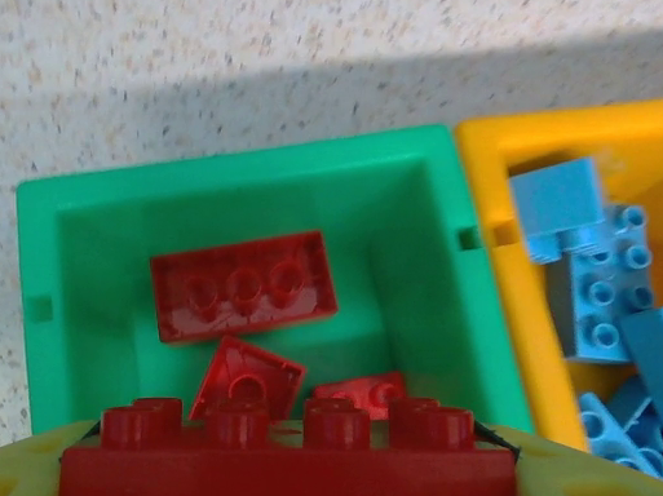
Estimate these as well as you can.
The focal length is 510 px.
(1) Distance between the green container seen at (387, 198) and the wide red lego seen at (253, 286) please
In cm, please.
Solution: 5.7
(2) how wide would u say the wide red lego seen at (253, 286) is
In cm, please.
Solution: 3.2
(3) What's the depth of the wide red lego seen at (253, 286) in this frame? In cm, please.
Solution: 18.3
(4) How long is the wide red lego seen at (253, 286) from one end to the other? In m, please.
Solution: 0.063
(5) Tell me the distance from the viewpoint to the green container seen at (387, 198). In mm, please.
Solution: 162
